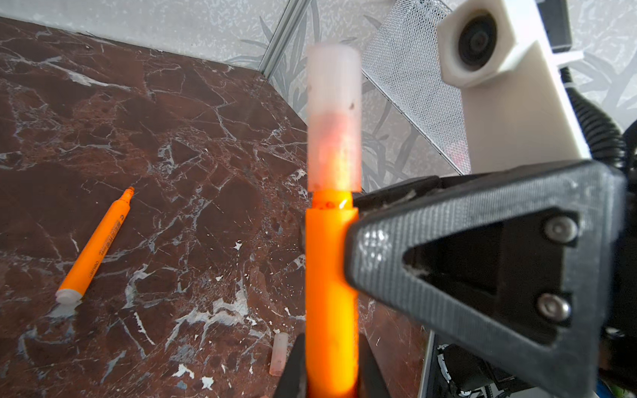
[INFO] distance between the translucent pen cap seen at (334, 114) and the orange pen seen at (331, 288): 4.0 centimetres
[INFO] pixel (218, 333)/the orange pen seen at (331, 288) farther from lens: Pixel (218, 333)
[INFO] pixel (361, 235) camera distance: 6.4 centimetres
[INFO] pixel (292, 19) depth estimate: 70.6 centimetres
[INFO] the translucent pen cap seen at (334, 114) distance from lens: 6.2 centimetres
[INFO] measured depth of pixel (168, 316): 24.5 centimetres
[INFO] pixel (292, 19) to pixel (568, 191) dist: 79.3 centimetres
